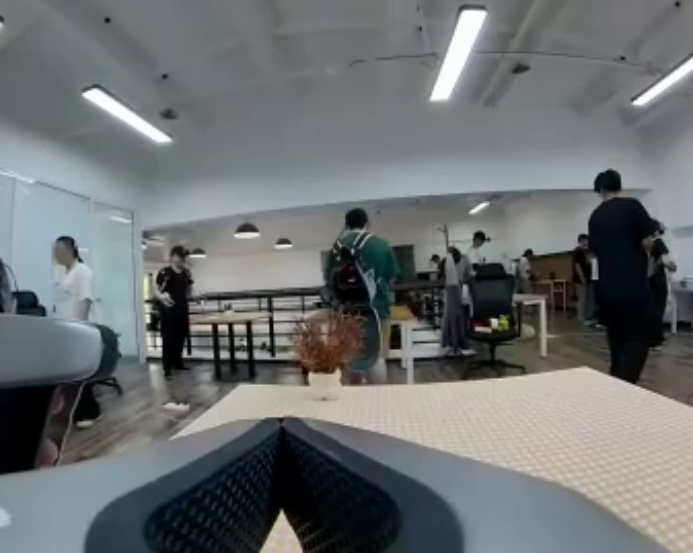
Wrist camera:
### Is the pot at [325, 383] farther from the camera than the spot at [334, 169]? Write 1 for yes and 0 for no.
0

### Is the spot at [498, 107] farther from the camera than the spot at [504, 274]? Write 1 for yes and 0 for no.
1

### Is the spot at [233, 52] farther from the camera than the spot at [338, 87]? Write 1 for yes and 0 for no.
0

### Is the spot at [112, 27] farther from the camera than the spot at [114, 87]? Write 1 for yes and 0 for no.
0

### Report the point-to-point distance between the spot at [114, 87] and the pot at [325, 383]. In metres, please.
4.13

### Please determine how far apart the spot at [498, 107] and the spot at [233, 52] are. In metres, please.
3.62

